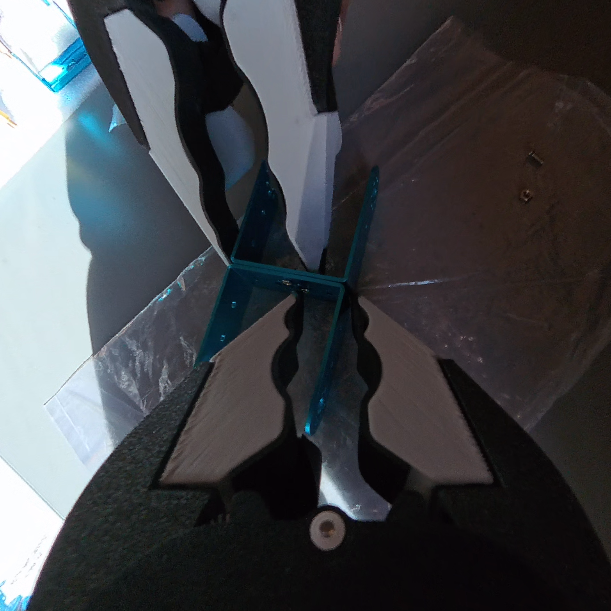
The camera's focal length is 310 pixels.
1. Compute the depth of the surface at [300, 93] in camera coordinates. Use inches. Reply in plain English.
The surface at [300, 93] has a depth from the camera of 4.2in.
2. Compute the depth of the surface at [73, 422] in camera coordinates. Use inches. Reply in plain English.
The surface at [73, 422] has a depth from the camera of 6.8in.
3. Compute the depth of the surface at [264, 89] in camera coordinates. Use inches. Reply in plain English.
The surface at [264, 89] has a depth from the camera of 4.3in.
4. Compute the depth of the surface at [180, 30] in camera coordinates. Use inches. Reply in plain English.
The surface at [180, 30] has a depth from the camera of 5.0in.
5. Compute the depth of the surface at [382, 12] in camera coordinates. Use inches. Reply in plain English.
The surface at [382, 12] has a depth from the camera of 8.1in.
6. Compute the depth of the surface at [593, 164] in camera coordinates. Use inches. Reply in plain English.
The surface at [593, 164] has a depth from the camera of 5.8in.
